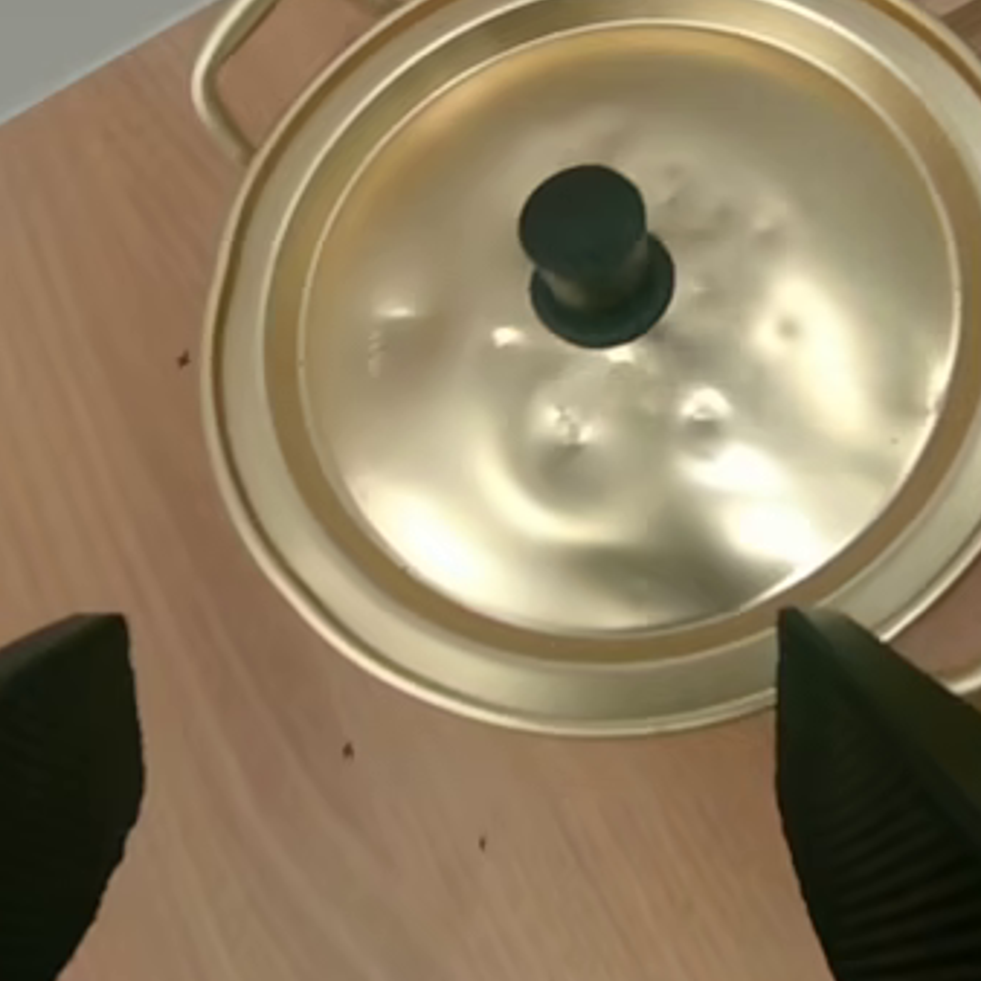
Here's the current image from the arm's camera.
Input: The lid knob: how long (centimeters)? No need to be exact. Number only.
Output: 3
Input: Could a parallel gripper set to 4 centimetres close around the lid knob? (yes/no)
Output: yes
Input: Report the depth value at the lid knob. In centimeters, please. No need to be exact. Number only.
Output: 20
